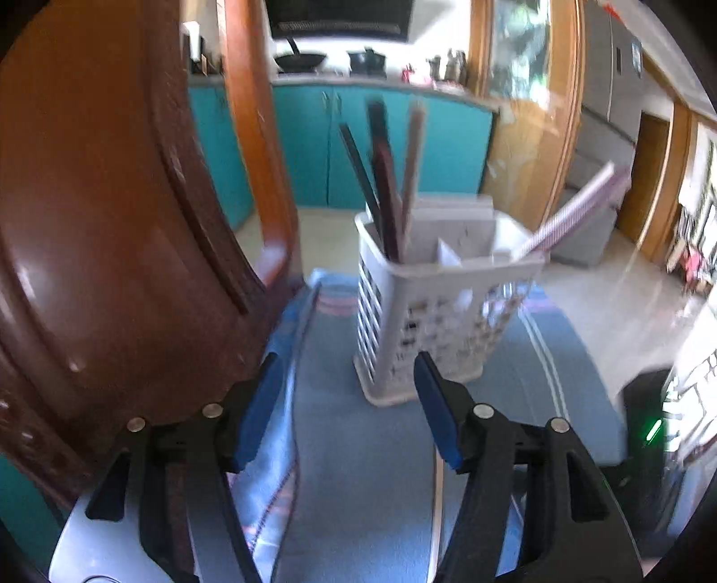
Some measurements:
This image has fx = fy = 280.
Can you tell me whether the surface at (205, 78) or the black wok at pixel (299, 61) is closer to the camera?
surface at (205, 78)

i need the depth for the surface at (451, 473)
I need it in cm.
18.3

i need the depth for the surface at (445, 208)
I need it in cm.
20.4

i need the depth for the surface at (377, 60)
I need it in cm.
112.8

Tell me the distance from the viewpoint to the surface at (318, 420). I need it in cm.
21.7

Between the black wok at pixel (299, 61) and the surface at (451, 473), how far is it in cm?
167.1

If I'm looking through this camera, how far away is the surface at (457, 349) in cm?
20.4

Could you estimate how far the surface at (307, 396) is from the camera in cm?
23.1

